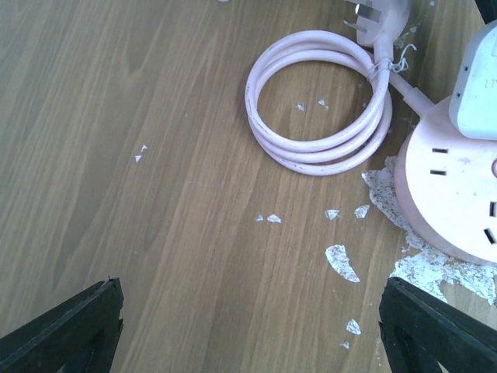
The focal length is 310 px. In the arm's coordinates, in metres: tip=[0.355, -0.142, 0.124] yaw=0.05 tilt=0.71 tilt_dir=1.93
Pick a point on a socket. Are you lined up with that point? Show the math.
Socket: pixel (446, 170)
Spot straight below the gripper: (292, 278)
Gap right in the picture ≈ 0.090 m
Gap up in the picture ≈ 0.059 m
Picture right, in the arm's axes = (cos(yaw), sin(yaw)) = (cos(0.05), sin(0.05)) = (0.999, 0.050)
Picture up, in the arm's axes = (-sin(yaw), cos(yaw)) = (-0.050, 0.999)
Move = gap right × picture right + gap up × picture up = 0.090 × (0.999, 0.050) + 0.059 × (-0.050, 0.999) = (0.087, 0.063) m
New position = tip + move = (0.355, -0.142) + (0.087, 0.063) = (0.442, -0.079) m
Length of the move = √(0.087² + 0.063²) = 0.107 m
Lined up (within 0.02 m)? 0.107 ≥ 0.02, so no
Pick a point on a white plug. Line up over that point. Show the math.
White plug: pixel (474, 101)
Spot straight below the gripper: (292, 278)
Gap right in the picture ≈ 0.103 m
Gap up in the picture ≈ 0.090 m
Picture right, in the arm's axes = (cos(yaw), sin(yaw)) = (cos(0.05), sin(0.05)) = (0.999, 0.050)
Picture up, in the arm's axes = (-sin(yaw), cos(yaw)) = (-0.050, 0.999)
Move = gap right × picture right + gap up × picture up = 0.103 × (0.999, 0.050) + 0.090 × (-0.050, 0.999) = (0.098, 0.095) m
New position = tip + move = (0.355, -0.142) + (0.098, 0.095) = (0.453, -0.047) m
Length of the move = √(0.098² + 0.095²) = 0.136 m
Lined up before moving (within 0.02 m)? 0.136 ≥ 0.02, so no
